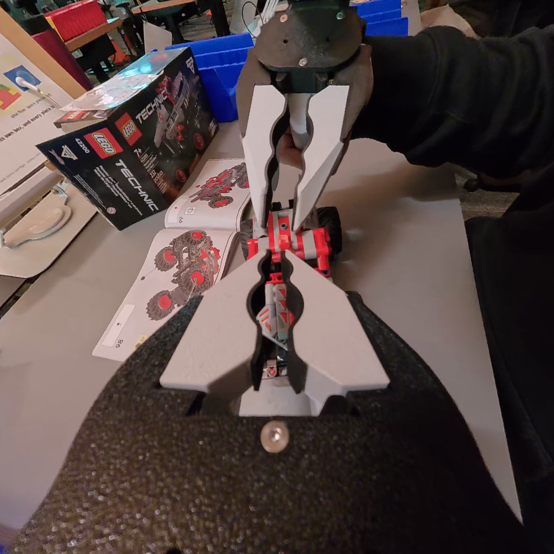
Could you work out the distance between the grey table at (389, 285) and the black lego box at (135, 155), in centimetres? ~37.6 centimetres
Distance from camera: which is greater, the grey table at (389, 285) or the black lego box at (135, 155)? The black lego box sits farther back.
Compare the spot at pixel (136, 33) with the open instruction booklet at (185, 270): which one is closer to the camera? The open instruction booklet at (185, 270), I think.
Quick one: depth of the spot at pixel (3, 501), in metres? Maybe 0.205 metres.
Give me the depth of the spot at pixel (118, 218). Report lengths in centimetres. Estimated at 37.3 centimetres.
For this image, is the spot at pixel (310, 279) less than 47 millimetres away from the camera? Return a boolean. False
